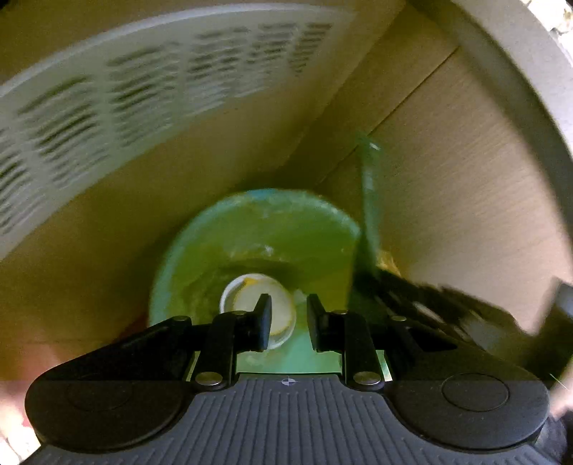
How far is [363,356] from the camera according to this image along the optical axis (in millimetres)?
70

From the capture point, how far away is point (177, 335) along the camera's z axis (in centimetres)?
7.9

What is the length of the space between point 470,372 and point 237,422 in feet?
0.196

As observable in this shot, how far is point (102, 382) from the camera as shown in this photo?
4.9cm

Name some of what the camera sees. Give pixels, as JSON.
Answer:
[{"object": "grey vent grille", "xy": [125, 93]}, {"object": "green bag", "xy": [272, 233]}]

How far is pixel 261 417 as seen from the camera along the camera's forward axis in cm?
4.8

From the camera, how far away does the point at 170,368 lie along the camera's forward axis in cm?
6.2

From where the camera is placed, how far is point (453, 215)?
1.000 feet

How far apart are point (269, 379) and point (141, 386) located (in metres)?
0.033

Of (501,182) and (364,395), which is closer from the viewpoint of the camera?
(364,395)

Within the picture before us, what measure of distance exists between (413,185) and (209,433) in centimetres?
34.8

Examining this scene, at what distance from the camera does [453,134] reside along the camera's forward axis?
0.812 ft

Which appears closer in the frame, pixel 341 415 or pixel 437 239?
pixel 341 415

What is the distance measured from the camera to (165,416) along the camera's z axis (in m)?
0.044

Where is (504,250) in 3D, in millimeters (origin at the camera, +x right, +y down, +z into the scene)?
(299, 17, 280)

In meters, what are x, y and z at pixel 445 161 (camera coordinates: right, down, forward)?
(0.190, -0.092, 0.273)

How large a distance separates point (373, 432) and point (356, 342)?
0.123ft

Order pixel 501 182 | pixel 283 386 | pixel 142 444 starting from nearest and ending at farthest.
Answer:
pixel 142 444, pixel 283 386, pixel 501 182
